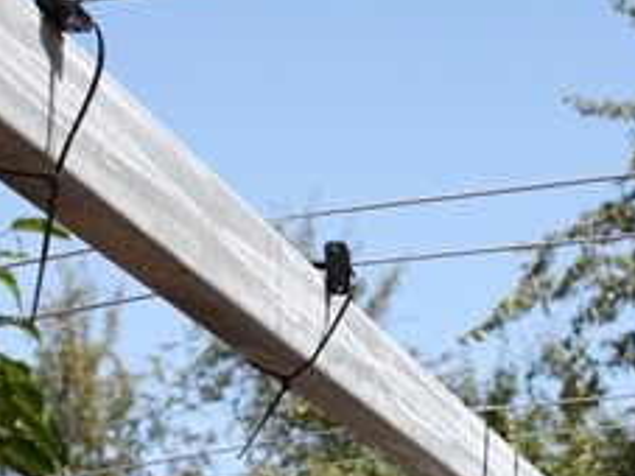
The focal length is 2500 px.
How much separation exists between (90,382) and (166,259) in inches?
1237

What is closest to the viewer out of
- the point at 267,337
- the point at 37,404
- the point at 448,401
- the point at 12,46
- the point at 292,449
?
the point at 12,46

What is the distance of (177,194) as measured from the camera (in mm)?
3709

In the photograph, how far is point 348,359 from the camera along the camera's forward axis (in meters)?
4.44

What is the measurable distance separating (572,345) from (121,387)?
1273 cm

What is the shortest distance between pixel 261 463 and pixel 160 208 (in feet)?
88.4

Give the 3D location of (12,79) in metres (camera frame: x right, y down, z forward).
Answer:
(-0.39, -0.20, 3.25)

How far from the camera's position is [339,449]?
96.1 ft

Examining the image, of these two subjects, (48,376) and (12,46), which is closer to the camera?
(12,46)

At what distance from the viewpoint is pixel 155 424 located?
117ft

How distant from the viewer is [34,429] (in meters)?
6.19

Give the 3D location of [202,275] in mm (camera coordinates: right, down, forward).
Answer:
(-173, 57, 3792)

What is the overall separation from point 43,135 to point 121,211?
10.3 inches

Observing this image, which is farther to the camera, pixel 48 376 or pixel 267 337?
pixel 48 376

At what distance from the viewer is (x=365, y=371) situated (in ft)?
14.8

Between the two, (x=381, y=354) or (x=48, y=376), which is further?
(x=48, y=376)

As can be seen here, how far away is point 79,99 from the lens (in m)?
3.44

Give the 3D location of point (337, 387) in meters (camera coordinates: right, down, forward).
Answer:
(0.03, 0.26, 4.43)

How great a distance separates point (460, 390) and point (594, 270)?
6.34 metres

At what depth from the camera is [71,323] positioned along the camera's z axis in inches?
1364

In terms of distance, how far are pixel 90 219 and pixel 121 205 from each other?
48mm

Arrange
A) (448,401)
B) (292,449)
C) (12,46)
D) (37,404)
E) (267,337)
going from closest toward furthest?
(12,46), (267,337), (448,401), (37,404), (292,449)

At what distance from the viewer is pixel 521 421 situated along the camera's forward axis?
2642 cm
